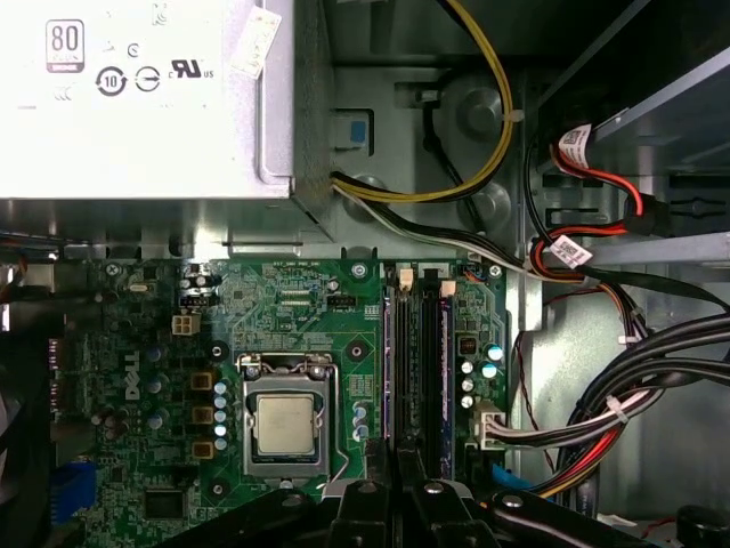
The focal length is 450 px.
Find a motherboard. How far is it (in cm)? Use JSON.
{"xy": [236, 379], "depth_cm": 24.2}
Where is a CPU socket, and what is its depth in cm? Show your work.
Pixel: (288, 411)
Endpoints: (285, 353), (285, 477)
Apparent size = 477 - 353 = 124 px
Actual size: about 6.6 cm
Depth = focal length * actual size / apparent size = 450 * 6.6 / 124 = 24.0 cm
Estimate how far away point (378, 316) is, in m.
0.242
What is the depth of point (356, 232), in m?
0.251
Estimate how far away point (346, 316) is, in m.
0.242
